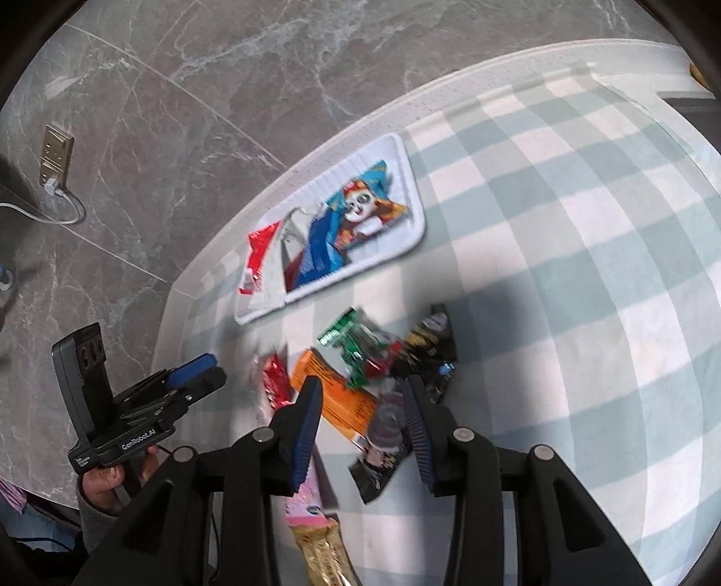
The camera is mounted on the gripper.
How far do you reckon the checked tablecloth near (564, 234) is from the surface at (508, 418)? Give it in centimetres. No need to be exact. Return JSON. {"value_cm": 14}
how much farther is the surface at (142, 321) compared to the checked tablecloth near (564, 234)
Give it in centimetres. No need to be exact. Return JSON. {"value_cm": 33}
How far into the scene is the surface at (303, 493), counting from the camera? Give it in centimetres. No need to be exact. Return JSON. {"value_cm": 19}
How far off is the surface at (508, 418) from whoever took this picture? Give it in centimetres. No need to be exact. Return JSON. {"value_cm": 15}
